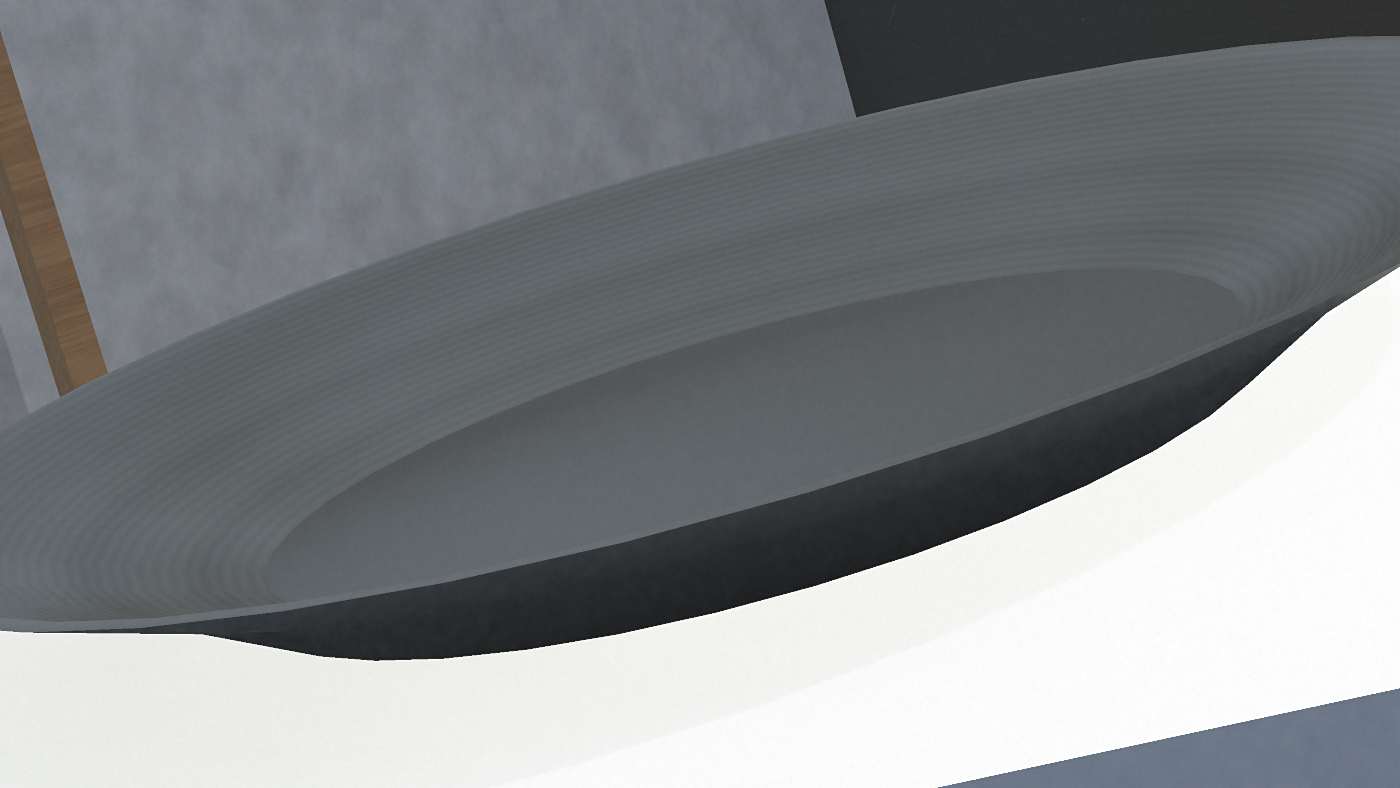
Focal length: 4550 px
I want to know how far the point at (1069, 529) is from the camera. Report lengths in centimetres. Answer in JSON.

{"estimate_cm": 50.4}

How far from the camera would you say the plate at pixel (718, 368) is (centimetres)? Answer in JSON.

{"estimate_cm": 61.7}

Which object has the greater depth, the point at (1231, 504) or the point at (937, 304)? Answer in JSON.

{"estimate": "point at (937, 304)"}

Is the point at (633, 159) in front of the point at (1201, 331), as seen from the camera? Answer in JSON.

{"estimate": false}

How far does the plate at pixel (718, 368) sit from the point at (1231, 504) (centimetres)? Answer in JSON.

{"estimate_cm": 13.4}

Could you estimate how far the point at (786, 235) is from the camera (centimetres)? Answer in JSON.

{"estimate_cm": 65.5}

Find the distance between the point at (1250, 130) and the camera. Report lengths in centimetres. Answer in JSON.

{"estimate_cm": 62.0}

how far is the point at (937, 304) from the point at (1201, 331) in real life
Report lengths in centimetres. Answer in JSON.

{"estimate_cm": 6.5}

